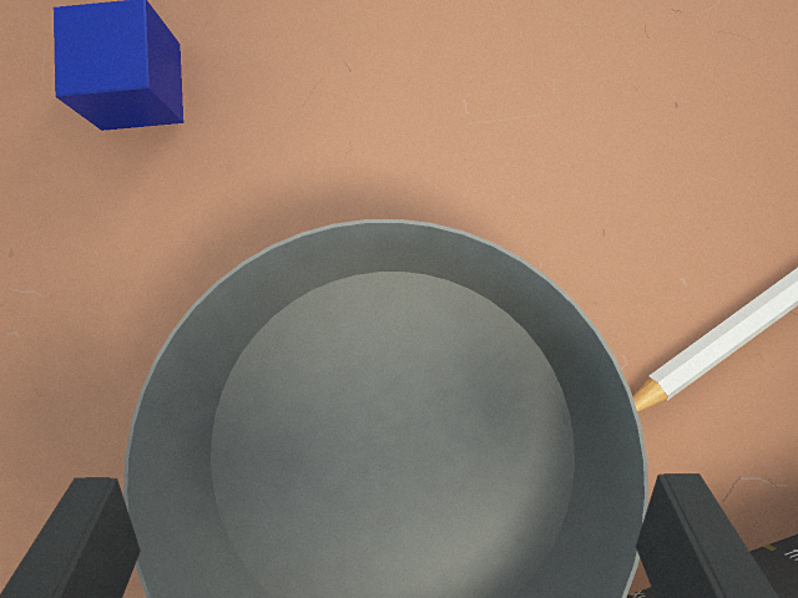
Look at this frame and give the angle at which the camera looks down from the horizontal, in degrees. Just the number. 84
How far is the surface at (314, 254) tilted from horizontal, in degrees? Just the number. 83
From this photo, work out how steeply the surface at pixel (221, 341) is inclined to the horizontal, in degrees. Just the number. 79
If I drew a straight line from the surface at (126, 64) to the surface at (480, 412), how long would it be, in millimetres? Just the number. 171
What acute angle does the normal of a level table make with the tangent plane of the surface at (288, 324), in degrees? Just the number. 90
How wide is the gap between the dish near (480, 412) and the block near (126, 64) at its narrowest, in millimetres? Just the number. 75
